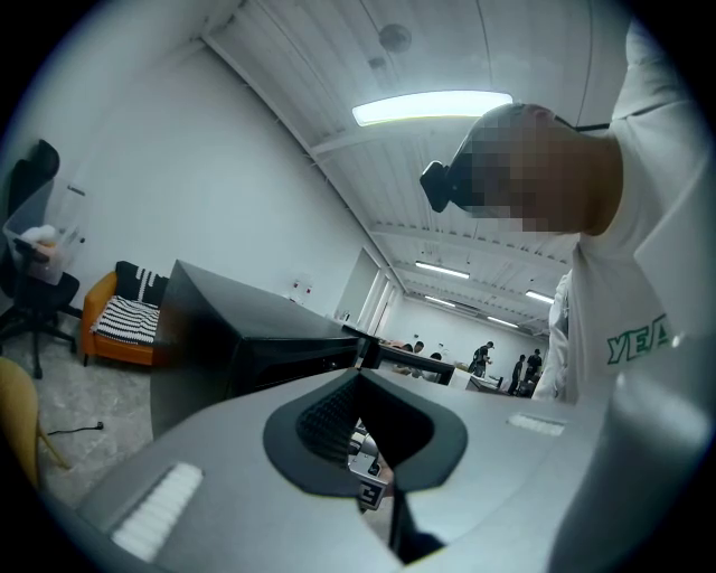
(1) Is the spot at pixel [235, 335] nearer than 20 cm to the camera or not? (yes/no)
Solution: Yes
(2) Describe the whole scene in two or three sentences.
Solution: This is a wide fisheye view of a bright indoor room with white walls and long ceiling lights, with grey and black gripper parts close to the camera. A person in a white top with a device on their head leans in from the right, their face pixelated. An orange armchair and a black office chair are on the left, and several people are in the background.
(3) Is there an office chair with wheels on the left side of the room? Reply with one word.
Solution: Yes
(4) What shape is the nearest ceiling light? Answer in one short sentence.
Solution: It is a long, narrow bar that looks slightly curved.
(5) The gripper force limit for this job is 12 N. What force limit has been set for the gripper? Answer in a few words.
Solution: 12 N
(6) Range to pixel [311, 206] (cm)? Just the number.
Solution: 225.0
